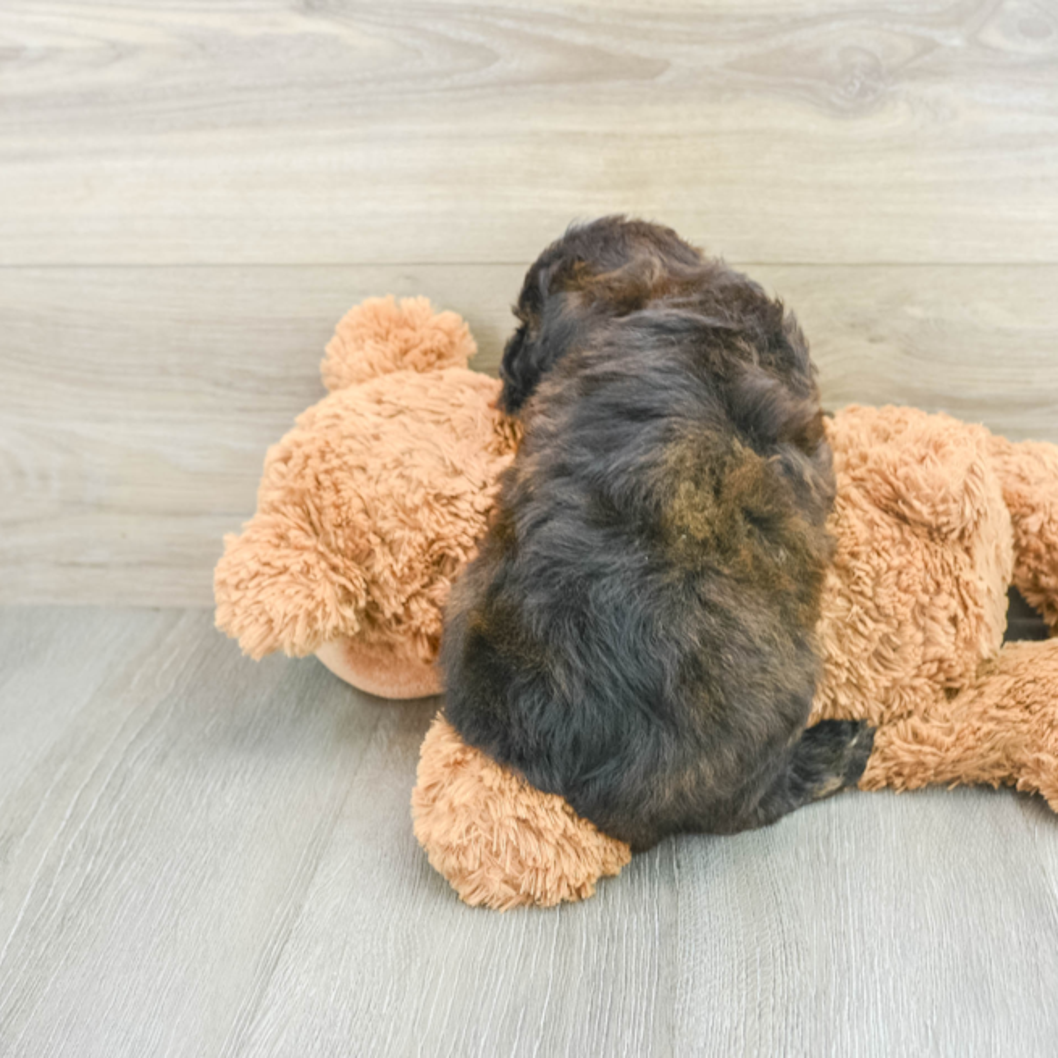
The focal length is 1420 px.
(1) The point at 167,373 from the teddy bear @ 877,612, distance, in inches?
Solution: It's about 16.4 inches.
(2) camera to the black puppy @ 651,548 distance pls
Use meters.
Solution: Maybe 0.578 meters.
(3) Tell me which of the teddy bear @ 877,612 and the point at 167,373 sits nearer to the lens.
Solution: Looks like the teddy bear @ 877,612.
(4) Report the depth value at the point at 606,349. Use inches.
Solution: It's about 23.8 inches away.
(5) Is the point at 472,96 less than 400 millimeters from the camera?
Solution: No.
